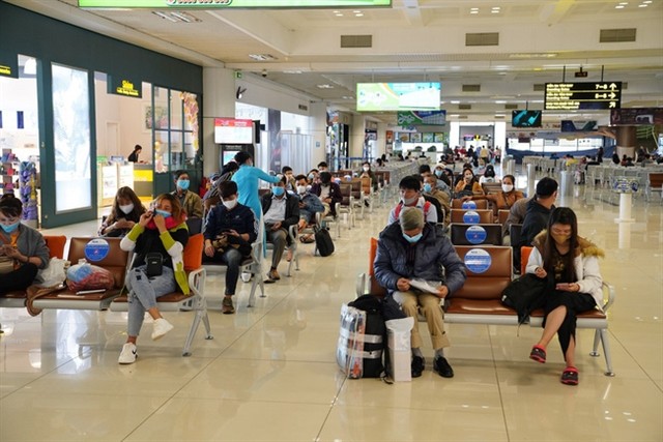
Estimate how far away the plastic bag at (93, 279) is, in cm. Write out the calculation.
Opposite edges: (65, 278), (113, 276)
True size: about 39.0 cm
Size in pixels = sqrt((113 - 65)^2 + (278 - 276)^2) = 48 px
Focal length: about 730 px
Depth = focal length * true size / size in pixels = 730 * 39.0 / 48 = 593.1 cm
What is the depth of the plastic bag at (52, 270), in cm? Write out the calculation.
Opposite edges: (36, 276), (66, 276)
True size: about 24.3 cm
Size in pixels = 66 - 36 = 30 px
Depth = focal length * true size / size in pixels = 730 * 24.3 / 30 = 591.3 cm
